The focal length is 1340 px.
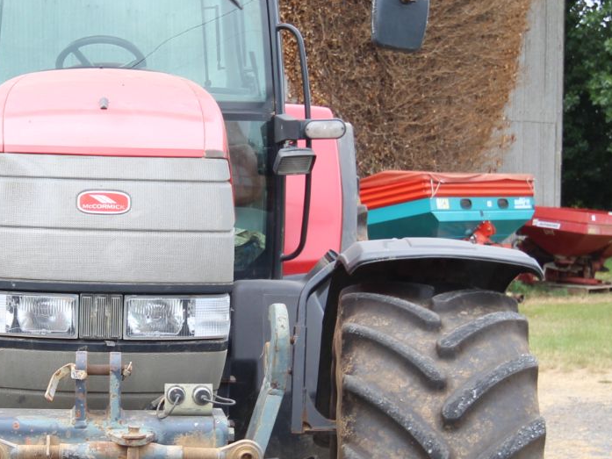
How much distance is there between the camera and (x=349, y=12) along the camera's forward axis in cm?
1414

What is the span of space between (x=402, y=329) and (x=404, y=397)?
212 millimetres

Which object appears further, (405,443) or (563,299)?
(563,299)

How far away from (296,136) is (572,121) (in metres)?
20.5

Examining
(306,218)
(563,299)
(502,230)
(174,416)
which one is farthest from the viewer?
(563,299)

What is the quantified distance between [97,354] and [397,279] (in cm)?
89

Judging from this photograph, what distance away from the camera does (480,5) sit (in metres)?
16.0

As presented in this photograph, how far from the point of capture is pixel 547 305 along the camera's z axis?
51.8 feet

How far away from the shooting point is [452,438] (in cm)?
310

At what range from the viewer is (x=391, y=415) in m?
3.11

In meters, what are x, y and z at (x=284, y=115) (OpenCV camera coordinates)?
(-0.07, -0.36, 4.31)

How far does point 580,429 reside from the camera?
28.3ft

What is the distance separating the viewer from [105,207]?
10.4ft

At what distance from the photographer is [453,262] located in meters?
3.49

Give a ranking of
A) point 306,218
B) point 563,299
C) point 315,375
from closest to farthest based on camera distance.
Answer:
point 315,375, point 306,218, point 563,299

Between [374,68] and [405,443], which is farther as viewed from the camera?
[374,68]

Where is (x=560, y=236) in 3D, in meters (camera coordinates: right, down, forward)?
(3.08, 0.10, 17.10)

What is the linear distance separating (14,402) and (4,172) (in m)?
0.57

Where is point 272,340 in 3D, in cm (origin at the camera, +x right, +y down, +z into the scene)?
(-8, 26, 311)

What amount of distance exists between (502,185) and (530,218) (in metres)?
0.43

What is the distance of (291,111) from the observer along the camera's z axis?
4.73 m

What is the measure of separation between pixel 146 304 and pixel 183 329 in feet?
0.37

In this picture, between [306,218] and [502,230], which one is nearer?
[306,218]
